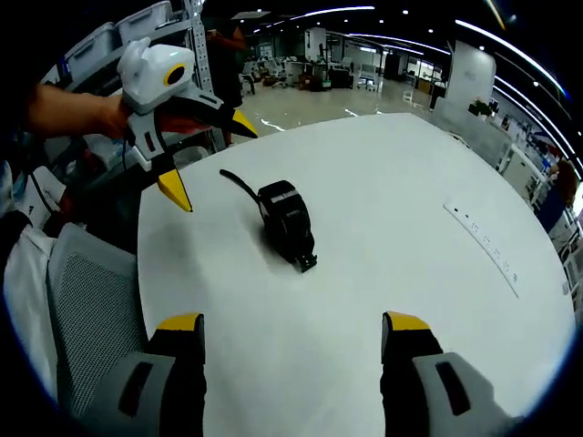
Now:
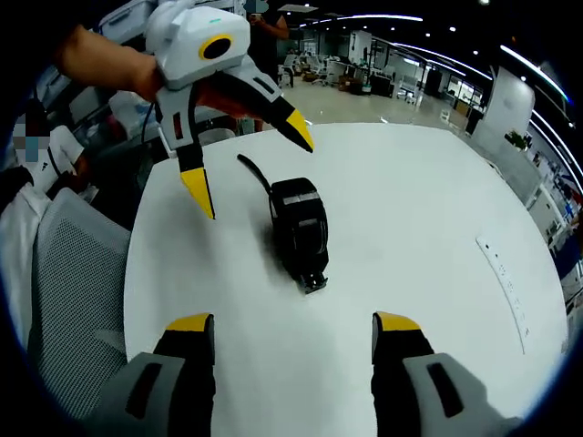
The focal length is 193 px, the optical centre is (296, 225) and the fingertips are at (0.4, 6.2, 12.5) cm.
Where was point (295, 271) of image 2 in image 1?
[289, 256]
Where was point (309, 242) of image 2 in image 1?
[297, 227]
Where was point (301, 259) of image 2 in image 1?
[292, 243]
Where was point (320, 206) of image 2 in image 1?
[300, 199]
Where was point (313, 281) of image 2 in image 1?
[306, 260]
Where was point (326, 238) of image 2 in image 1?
[309, 225]
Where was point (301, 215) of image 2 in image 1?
[287, 208]
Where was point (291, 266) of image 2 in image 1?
[285, 252]
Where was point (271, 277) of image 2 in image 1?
[270, 265]
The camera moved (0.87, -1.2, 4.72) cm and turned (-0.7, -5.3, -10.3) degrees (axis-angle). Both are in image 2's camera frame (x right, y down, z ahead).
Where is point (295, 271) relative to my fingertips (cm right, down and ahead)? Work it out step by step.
Match in image 1: (289, 256)
Lens distortion: too large to triangulate
Depth by eye: about 19.6 cm
Right of the camera = (x - centre x) * depth / focal length = (295 - 296) * 19.6 / 193 = -0.1 cm
Down from the camera = (y - centre y) * depth / focal length = (271 - 225) * 19.6 / 193 = 4.7 cm
From the fingertips = (right, down, depth) - fingertips = (-0.1, 4.7, 19.6) - (0.4, 6.2, 12.5) = (-0.5, -1.5, 7.1) cm
Between the fingers? no
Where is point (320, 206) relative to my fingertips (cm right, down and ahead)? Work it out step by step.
Match in image 1: (300, 199)
Lens distortion: small
With the camera's turn undone = (300, 199) rotated by (0.7, 5.3, 10.3) degrees = (323, 199)
Disparity in y = 199 - 206 = -7 px, too small to triangulate
Depth by eye: about 16.9 cm
Right of the camera = (x - centre x) * depth / focal length = (320 - 296) * 16.9 / 193 = 2.1 cm
Down from the camera = (y - centre y) * depth / focal length = (206 - 225) * 16.9 / 193 = -1.7 cm
From the fingertips = (right, down, depth) - fingertips = (2.1, -1.7, 16.9) - (0.4, 6.2, 12.5) = (1.7, -7.9, 4.4) cm
Between the fingers? no
